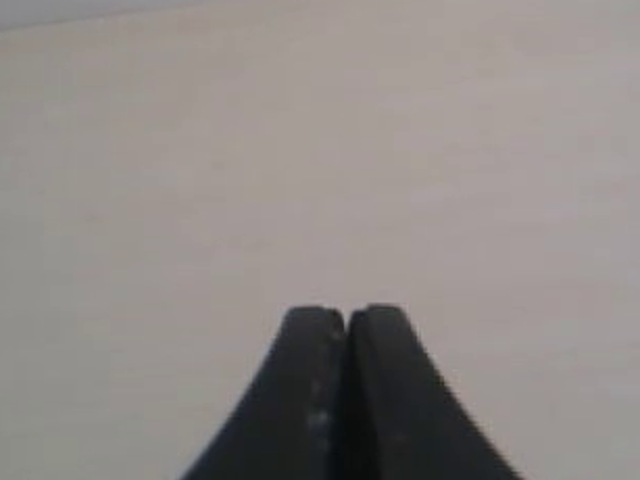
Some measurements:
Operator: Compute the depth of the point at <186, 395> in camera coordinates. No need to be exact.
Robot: 400 mm
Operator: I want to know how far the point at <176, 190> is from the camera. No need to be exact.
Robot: 507 mm
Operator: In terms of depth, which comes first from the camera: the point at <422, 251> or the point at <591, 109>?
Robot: The point at <422, 251>
